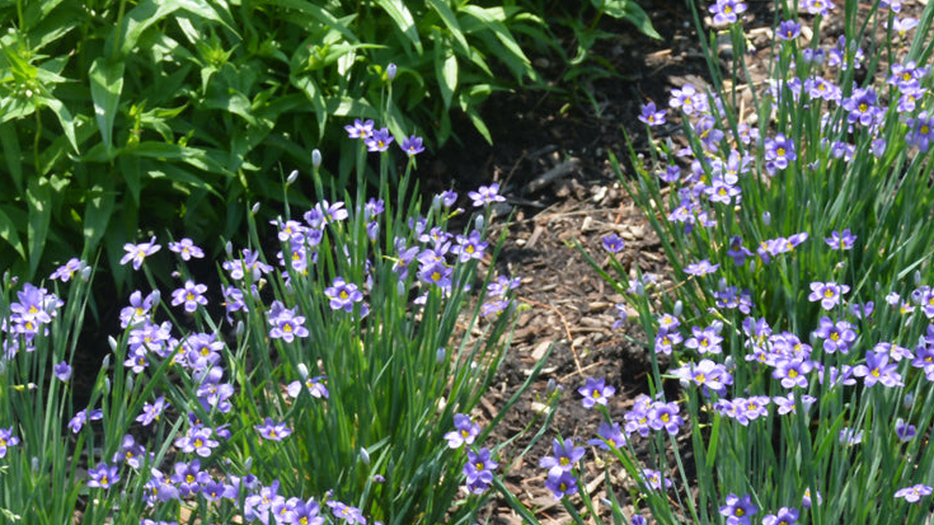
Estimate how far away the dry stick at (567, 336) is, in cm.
391.2
